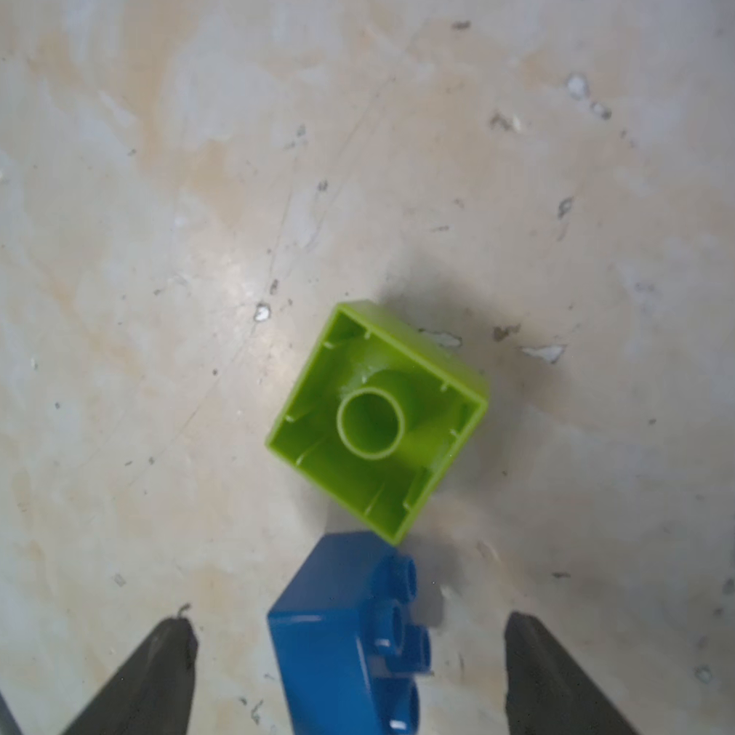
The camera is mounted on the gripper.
In 3D, how far are the fingertips from the blue brick at pixel (347, 649)? Give it in centimetres. Return JSON.

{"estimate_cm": 0.6}

Along the gripper's pointing direction, how far is the fingertip plane from the upturned lime brick at pixel (378, 420)? Give it in centimetres. Return JSON.

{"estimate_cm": 2.1}

Can you confirm the jaws are lined up with the upturned lime brick at pixel (378, 420) to within 1.4 centimeters? Return JSON.

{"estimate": false}

